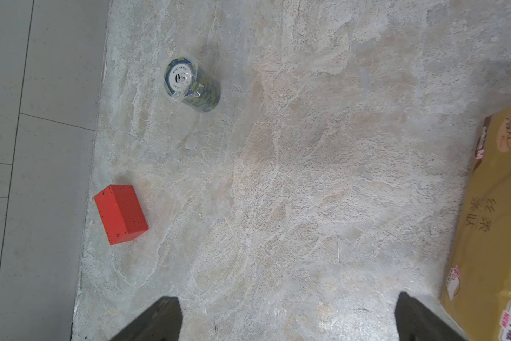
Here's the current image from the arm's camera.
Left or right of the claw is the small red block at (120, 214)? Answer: With the gripper as reference, the small red block at (120, 214) sits to the left.
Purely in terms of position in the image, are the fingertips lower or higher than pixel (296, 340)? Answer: The fingertips are higher in the image.
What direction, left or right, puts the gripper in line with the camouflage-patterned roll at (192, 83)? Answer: Compared with the jaws, the camouflage-patterned roll at (192, 83) is off to the left.
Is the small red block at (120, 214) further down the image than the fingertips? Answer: No.
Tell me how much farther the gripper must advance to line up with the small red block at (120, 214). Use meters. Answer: To be level with the small red block at (120, 214), the gripper must still advance 0.148 meters.
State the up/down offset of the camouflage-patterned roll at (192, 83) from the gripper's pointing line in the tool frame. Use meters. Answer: The TCP, moving up or down in the tool frame to center on the camouflage-patterned roll at (192, 83), needs to go 0.056 meters up.
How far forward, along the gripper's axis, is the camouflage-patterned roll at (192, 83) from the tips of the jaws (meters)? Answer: The forward distance from the fingertips along the approach axis to the camouflage-patterned roll at (192, 83) is 0.175 meters.
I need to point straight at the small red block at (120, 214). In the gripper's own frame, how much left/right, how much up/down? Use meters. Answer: To line the gripper up with the small red block at (120, 214) in its own frame, it should move 0.185 meters left and 0.067 meters down.
